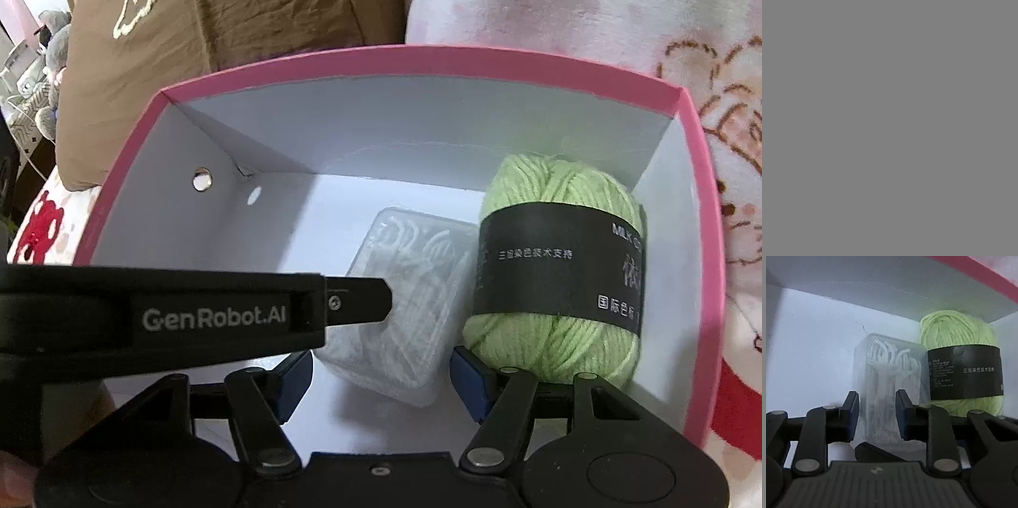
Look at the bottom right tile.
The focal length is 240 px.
Give me the range from the camera to the black label at pixel (961, 348).
(1) 160 cm
(2) 77 cm
(3) 18 cm
(4) 37 cm
-> 3
When you look at this picture and think about how far things are from the camera, which would you say is nearer, pixel (852, 358) or pixel (822, 272)?
(1) pixel (822, 272)
(2) pixel (852, 358)
-> 1
How far away from the viewer does pixel (778, 414) sit?
(1) 9 cm
(2) 4 cm
(3) 19 cm
-> 1
I want to know how far pixel (901, 371) is from the camera.
(1) 10 cm
(2) 18 cm
-> 2
